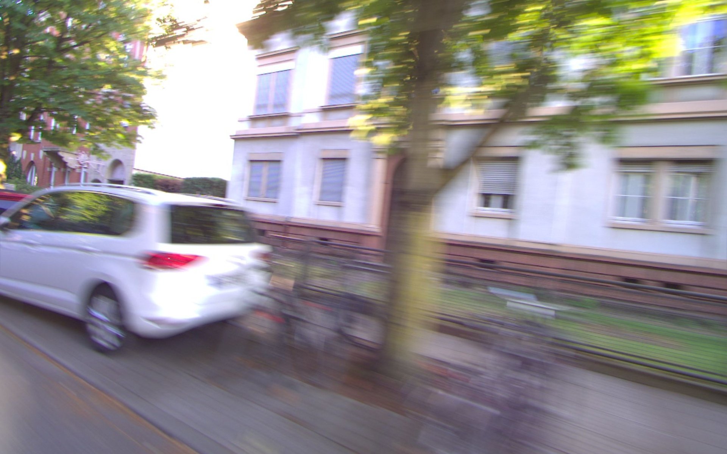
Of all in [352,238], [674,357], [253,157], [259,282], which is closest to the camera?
[259,282]

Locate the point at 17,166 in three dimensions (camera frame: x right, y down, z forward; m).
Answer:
(-25.07, -4.89, 26.96)

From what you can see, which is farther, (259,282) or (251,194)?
(251,194)

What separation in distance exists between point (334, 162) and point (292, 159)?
2342 mm

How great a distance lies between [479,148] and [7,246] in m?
5.54

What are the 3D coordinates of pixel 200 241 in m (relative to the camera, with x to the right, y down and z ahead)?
(-1.67, 0.05, 3.79)

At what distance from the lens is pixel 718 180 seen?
8645 mm

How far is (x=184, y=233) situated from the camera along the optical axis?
439 cm

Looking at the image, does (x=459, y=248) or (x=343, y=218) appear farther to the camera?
(x=343, y=218)

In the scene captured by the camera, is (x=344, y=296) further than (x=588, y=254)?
No

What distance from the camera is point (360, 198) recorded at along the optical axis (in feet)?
43.1

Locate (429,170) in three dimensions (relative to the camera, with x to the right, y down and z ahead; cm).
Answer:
(60, -60, 348)

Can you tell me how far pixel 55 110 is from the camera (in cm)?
1114

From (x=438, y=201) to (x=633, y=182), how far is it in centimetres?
869

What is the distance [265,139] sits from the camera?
1605 centimetres

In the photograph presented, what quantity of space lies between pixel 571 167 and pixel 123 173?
24141 millimetres

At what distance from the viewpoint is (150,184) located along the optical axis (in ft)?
64.0

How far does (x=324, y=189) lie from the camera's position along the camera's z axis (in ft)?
46.1

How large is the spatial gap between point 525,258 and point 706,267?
3807 millimetres

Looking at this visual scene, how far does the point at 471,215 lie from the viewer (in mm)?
11134

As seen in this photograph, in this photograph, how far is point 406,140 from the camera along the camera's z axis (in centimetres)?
335

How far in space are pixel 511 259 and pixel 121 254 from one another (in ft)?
30.6

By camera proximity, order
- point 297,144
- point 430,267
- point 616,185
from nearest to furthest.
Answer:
point 430,267 < point 616,185 < point 297,144
